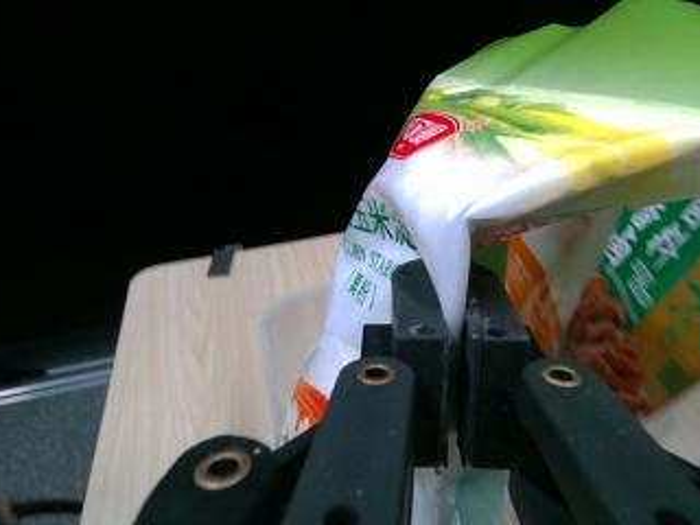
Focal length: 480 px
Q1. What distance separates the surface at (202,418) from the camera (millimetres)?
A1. 354

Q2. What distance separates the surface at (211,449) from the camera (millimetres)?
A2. 59

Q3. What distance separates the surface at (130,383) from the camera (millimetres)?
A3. 385

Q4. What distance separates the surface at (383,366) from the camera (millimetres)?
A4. 70

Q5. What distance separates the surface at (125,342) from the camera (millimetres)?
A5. 421

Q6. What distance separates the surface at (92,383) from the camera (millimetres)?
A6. 1243

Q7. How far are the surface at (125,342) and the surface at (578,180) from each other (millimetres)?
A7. 420

